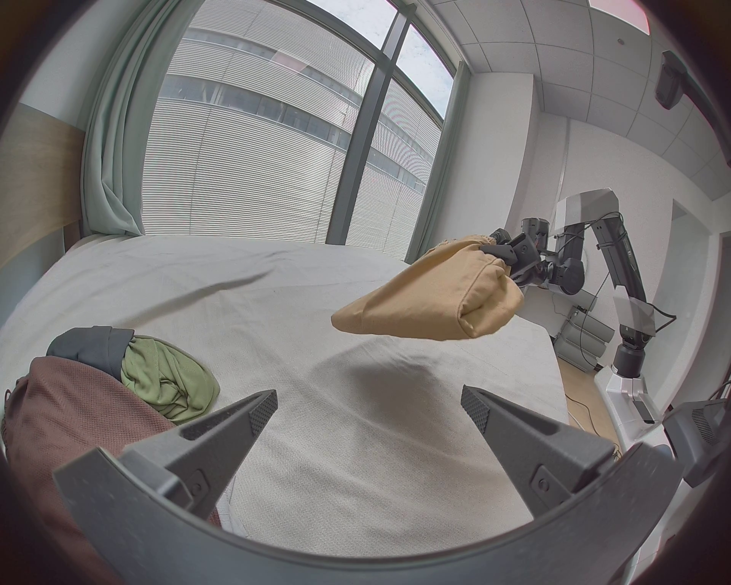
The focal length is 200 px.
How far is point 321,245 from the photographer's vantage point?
122.6 cm

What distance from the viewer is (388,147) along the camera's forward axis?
56.66 inches

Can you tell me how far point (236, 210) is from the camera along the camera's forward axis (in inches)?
37.25

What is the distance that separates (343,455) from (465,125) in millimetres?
2770

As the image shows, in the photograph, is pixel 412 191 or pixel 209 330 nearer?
pixel 209 330

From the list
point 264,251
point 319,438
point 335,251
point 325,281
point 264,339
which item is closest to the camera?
point 319,438

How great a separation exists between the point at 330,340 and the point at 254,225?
1044 millimetres

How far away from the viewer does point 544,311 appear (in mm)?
1927

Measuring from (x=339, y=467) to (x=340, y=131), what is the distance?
1698 millimetres

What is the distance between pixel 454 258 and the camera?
0.739 feet

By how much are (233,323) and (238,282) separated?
0.189 metres

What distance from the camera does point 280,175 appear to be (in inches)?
40.97

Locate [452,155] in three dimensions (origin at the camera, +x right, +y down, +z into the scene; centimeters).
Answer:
(95.9, -150.3, 178.0)

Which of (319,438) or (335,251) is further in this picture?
(335,251)

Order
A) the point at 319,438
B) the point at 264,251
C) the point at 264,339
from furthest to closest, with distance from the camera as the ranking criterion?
the point at 264,251
the point at 264,339
the point at 319,438

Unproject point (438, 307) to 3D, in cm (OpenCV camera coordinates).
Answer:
(6.2, 1.2, 16.3)

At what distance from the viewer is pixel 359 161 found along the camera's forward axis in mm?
1282

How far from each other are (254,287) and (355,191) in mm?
1197

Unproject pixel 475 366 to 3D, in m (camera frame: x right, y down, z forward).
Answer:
(0.256, 0.171, 0.407)

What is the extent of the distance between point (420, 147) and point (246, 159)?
64.43 inches

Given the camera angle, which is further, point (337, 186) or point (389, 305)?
point (337, 186)

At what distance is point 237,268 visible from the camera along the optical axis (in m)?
0.553

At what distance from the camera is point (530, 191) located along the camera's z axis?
6.006ft
